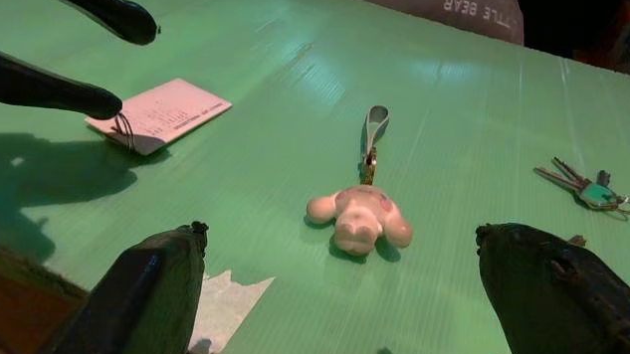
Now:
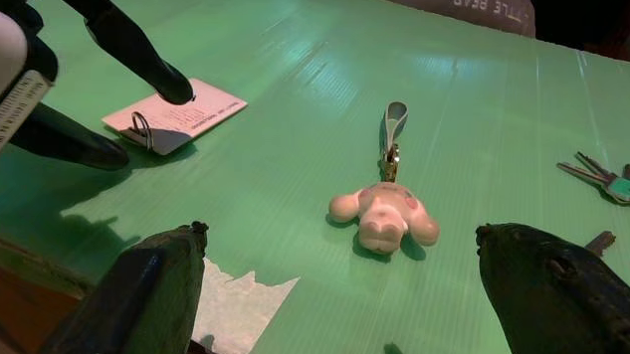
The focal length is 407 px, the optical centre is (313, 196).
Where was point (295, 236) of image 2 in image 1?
[272, 236]
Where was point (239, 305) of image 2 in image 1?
[214, 304]
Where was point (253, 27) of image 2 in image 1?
[241, 29]
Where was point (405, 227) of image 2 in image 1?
[380, 229]
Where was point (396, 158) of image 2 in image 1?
[374, 161]
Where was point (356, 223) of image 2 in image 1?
[333, 224]
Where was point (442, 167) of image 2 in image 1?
[421, 171]
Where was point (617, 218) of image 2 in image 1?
[589, 222]
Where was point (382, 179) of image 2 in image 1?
[361, 181]
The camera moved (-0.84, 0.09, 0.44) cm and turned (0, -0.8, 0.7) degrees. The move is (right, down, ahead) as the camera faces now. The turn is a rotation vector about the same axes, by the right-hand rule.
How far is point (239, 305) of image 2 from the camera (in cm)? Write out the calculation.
Same point in image 1: (214, 304)
Lens distortion: small
Without the rotation = (214, 304) rotated by (0, 0.8, -0.7) degrees = (221, 305)
Disparity in x = 221 - 239 = -18 px
Pixels from centre = 221 - 313 = -92 px
Depth = (focal length · move right - pixels from centre · move ahead) / disparity = (407 · (-0.84) - (-92) · 0.44) / (-18) = (-341.88 - (-40.48)) / (-18) = -301.4 / (-18) = 16.7 cm
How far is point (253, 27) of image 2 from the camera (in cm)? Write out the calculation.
Same point in image 1: (241, 29)
Lens distortion: small
Without the rotation = (241, 29) rotated by (0, 0.8, -0.7) degrees = (245, 30)
Disparity in x = 245 - 253 = -8 px, too small to triangulate
Estimated depth ≈ 38.6 cm
